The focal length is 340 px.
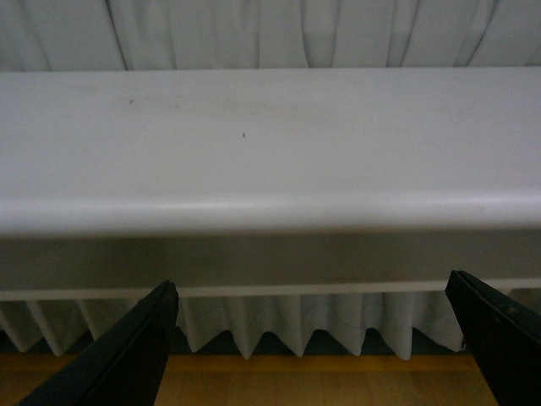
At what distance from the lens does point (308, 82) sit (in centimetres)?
49.1

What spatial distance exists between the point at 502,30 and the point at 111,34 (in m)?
0.60

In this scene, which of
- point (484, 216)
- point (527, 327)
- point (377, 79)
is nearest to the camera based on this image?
point (527, 327)

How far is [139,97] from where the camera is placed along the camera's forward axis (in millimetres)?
450

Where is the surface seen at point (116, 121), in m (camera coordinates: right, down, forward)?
(-0.183, -0.101, 0.396)

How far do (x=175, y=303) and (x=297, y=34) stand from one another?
505 millimetres

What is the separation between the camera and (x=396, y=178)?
0.930 feet

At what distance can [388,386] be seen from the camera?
2.656 feet

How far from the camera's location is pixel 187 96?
1.489 feet

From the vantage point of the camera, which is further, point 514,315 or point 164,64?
point 164,64

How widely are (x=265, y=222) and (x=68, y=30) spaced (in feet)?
1.61

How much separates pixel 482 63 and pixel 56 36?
0.68 metres

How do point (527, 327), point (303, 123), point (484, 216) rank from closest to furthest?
1. point (527, 327)
2. point (484, 216)
3. point (303, 123)

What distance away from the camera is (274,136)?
13.87 inches

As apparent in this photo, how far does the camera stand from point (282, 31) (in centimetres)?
50.4

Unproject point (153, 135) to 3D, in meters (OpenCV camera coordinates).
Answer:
(-0.126, -0.076, 0.360)

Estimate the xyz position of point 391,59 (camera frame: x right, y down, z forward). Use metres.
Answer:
(0.195, -0.238, 0.539)

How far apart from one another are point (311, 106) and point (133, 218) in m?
0.27

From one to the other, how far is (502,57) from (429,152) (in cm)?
36.6

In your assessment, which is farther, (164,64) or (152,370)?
(164,64)

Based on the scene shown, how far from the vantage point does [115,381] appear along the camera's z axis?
0.222ft

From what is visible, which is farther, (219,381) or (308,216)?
(219,381)

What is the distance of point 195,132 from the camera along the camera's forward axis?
1.195ft
